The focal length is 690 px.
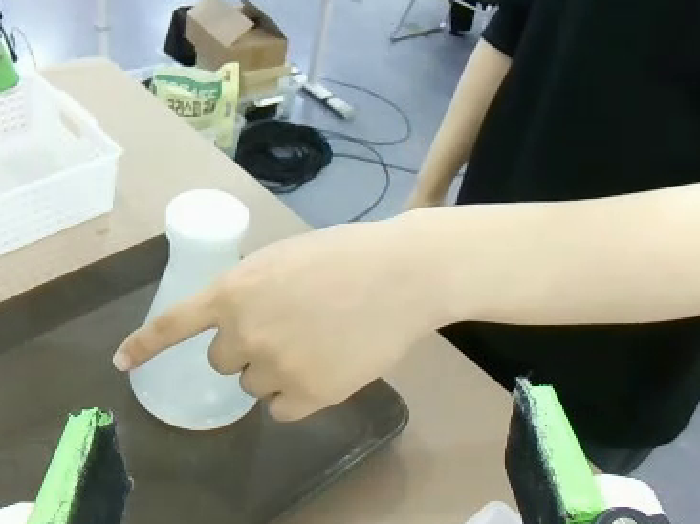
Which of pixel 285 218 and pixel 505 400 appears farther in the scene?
pixel 285 218

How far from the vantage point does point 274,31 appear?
236.7 cm

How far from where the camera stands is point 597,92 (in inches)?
19.95

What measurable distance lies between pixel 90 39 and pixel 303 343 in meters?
3.106

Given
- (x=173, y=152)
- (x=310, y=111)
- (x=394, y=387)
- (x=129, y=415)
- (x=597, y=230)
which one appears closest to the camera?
(x=597, y=230)

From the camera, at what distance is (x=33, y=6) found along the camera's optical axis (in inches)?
125.11

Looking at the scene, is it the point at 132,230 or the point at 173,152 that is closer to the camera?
the point at 132,230

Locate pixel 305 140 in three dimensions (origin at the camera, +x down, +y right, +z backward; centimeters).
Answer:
(-43.8, -16.0, -246.8)

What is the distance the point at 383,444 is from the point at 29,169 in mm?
490

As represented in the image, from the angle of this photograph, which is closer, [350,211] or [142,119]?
[142,119]

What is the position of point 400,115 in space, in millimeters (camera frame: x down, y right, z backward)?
(-613, 217, -2859)

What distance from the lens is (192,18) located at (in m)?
2.389

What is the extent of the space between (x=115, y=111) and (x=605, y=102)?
58.8cm

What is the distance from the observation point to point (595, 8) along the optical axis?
1.594 ft

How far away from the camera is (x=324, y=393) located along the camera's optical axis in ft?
1.061

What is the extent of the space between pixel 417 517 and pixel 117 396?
0.804ft

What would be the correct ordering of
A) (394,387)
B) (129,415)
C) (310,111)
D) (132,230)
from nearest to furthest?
(129,415) < (394,387) < (132,230) < (310,111)

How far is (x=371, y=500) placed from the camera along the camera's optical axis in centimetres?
48.7

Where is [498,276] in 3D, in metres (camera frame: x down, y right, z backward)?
(0.007, 0.069, -0.318)

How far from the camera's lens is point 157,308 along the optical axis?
44.7 centimetres

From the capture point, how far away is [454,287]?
31.6cm

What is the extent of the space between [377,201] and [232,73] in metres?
0.654

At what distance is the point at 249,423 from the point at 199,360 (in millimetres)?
83
